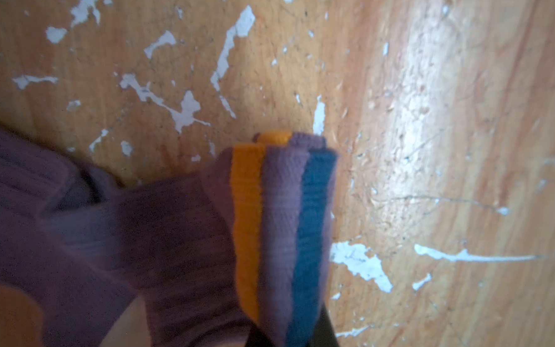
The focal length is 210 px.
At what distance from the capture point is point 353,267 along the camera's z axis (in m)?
0.100

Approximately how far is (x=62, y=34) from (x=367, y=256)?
0.162m

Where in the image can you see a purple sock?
(167,233)

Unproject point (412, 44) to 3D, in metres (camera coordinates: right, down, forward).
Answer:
(0.050, -0.045, 0.073)

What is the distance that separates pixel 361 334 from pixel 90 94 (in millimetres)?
170

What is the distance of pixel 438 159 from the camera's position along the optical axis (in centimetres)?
8.2

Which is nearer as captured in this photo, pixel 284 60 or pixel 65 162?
pixel 284 60

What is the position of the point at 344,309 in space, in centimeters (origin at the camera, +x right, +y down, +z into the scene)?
(3.5, 6.5, 10.7)

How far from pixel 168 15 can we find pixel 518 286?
18.7cm

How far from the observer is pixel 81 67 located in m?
0.096

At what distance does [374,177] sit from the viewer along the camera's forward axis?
8.8 centimetres

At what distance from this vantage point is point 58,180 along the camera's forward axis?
101 millimetres

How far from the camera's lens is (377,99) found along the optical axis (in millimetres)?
80

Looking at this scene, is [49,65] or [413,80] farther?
[49,65]

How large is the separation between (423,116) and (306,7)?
0.060 metres

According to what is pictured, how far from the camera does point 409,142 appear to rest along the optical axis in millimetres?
82

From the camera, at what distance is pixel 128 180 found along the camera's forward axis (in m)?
0.107
